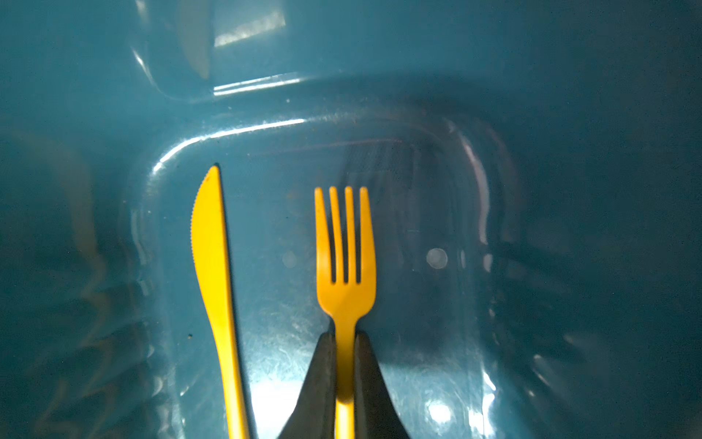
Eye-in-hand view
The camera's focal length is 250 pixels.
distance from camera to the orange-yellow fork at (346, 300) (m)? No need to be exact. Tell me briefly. Its depth is about 0.09 metres.
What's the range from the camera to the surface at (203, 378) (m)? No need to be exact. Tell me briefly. Maybe 0.10 metres.
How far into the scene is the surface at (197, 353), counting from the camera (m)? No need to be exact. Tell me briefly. 0.10 metres.
